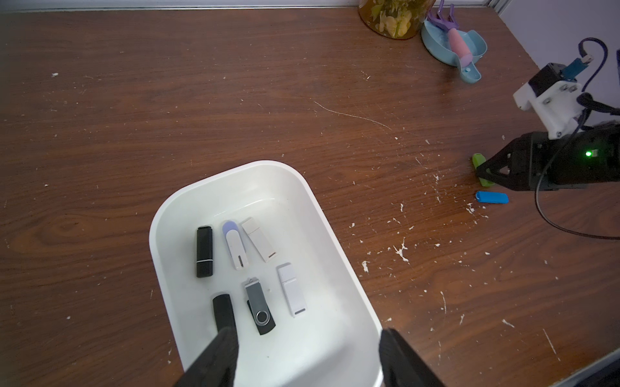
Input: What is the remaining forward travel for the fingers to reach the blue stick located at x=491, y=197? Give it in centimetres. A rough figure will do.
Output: 26 cm
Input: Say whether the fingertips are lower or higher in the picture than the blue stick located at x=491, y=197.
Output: lower
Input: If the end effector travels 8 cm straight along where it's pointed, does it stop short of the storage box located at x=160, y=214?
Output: yep
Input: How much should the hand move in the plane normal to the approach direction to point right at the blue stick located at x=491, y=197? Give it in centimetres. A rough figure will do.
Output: 30 cm right and 6 cm down
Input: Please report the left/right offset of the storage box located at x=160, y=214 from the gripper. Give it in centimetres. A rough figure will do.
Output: 14 cm left
